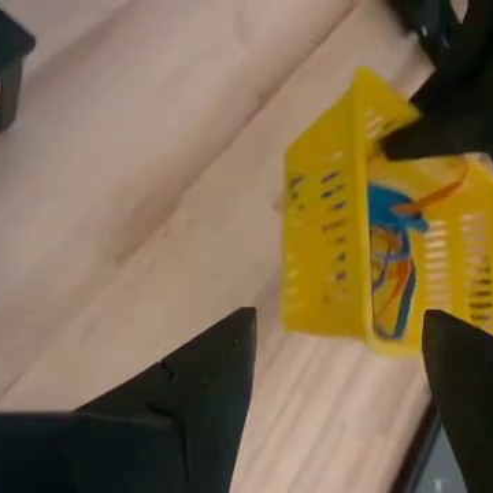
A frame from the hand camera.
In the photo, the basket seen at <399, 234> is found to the right of the gripper.
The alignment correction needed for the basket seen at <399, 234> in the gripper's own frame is 4.1 cm to the right and 2.4 cm down.
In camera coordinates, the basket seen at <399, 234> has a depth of 24.6 cm.
